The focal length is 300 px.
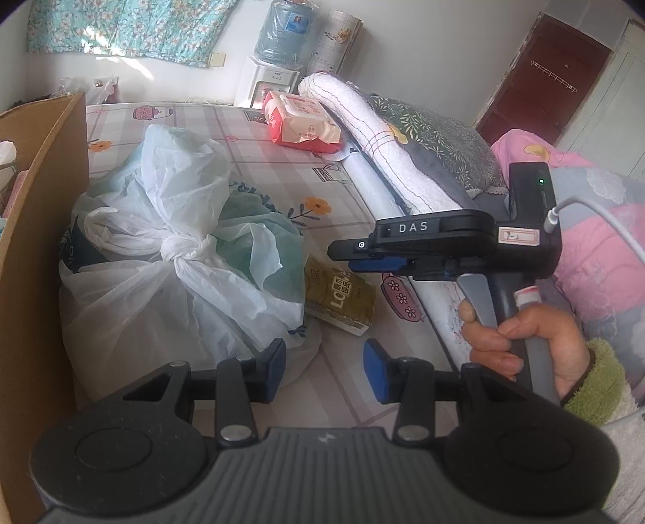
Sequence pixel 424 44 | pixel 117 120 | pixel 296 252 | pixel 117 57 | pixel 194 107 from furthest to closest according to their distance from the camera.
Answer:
pixel 424 44 → pixel 117 57 → pixel 194 107 → pixel 117 120 → pixel 296 252

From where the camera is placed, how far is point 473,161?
1.957 feet

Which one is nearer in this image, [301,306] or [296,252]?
[301,306]

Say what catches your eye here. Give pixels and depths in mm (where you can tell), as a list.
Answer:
- cardboard box wall (40,226)
- knotted white plastic bag (173,258): 158 mm
- patterned bed sheet (258,169): 401 mm

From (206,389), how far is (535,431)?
9.8 cm

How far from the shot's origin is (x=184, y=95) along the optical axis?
4.764 feet

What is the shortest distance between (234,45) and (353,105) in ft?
4.79

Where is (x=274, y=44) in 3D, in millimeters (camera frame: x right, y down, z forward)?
(-274, -1242, 1243)

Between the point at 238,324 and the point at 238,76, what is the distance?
6.247 ft

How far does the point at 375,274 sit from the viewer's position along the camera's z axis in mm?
340

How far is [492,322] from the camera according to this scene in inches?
8.33

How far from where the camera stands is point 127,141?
34.6 cm

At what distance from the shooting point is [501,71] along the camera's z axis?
1.99 meters

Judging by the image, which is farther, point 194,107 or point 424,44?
point 424,44

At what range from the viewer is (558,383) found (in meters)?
0.17

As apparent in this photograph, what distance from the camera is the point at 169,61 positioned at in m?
1.23

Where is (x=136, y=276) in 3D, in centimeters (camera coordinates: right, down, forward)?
(-10.6, 0.0, 14.4)

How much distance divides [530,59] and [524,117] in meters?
0.64
